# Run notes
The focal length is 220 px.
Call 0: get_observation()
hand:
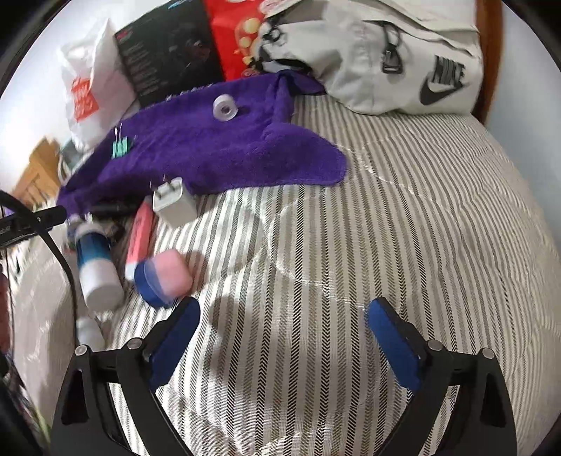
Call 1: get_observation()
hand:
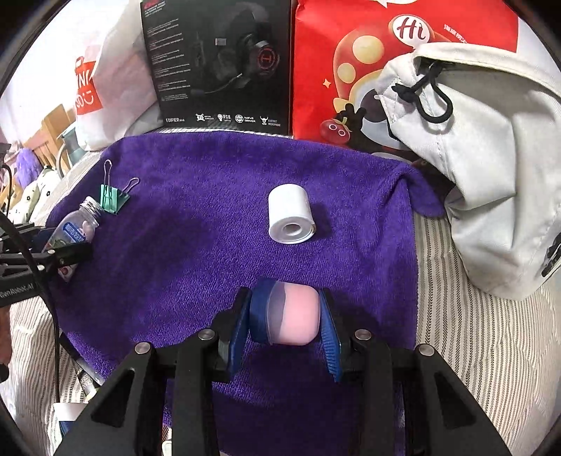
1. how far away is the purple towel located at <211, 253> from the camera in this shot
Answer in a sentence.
It's about 0.143 metres away.
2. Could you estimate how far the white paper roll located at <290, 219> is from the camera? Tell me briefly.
About 0.127 metres from the camera.
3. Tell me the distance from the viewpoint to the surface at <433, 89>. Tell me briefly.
Around 0.082 metres.
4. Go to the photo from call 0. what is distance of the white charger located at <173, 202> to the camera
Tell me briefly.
0.138 metres or so.
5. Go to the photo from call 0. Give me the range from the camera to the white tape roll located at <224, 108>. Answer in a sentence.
That's 0.224 metres.
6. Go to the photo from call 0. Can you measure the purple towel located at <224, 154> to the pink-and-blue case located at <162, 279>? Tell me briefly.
0.094 metres or so.
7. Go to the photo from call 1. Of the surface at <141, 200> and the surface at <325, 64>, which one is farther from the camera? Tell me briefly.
Probably the surface at <141, 200>.
